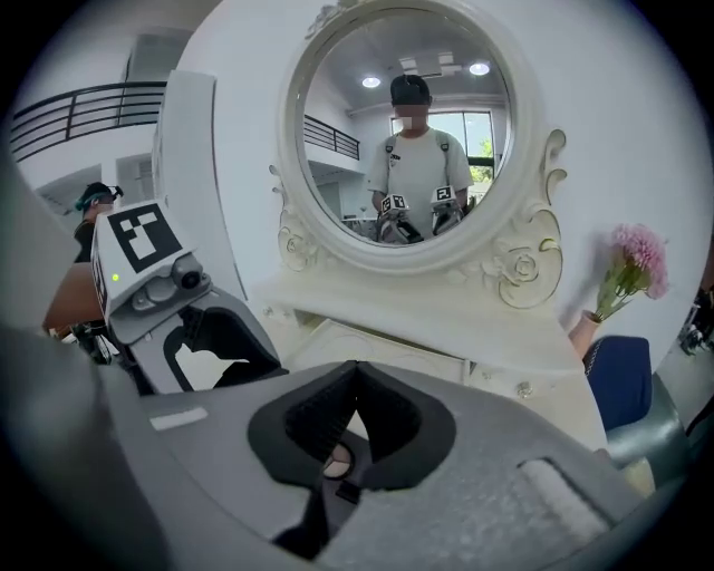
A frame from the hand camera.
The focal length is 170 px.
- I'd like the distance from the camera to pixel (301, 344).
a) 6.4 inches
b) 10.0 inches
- b
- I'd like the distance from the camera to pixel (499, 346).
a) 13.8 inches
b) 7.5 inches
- b
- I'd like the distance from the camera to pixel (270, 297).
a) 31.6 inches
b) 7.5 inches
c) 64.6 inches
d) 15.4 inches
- d
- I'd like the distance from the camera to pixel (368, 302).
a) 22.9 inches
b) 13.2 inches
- b
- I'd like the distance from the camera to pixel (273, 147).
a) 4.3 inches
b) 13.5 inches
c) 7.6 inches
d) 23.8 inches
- b
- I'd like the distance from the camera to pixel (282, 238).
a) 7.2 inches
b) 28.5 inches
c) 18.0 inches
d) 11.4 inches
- c
